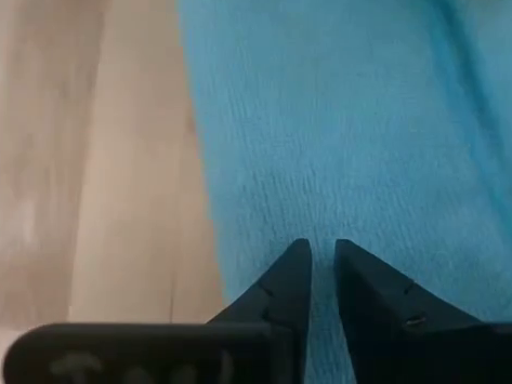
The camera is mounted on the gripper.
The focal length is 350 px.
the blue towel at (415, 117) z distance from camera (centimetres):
14.1
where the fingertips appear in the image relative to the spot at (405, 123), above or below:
below
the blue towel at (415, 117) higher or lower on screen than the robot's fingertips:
higher
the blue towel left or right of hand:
right
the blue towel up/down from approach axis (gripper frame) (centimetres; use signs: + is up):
+3.4
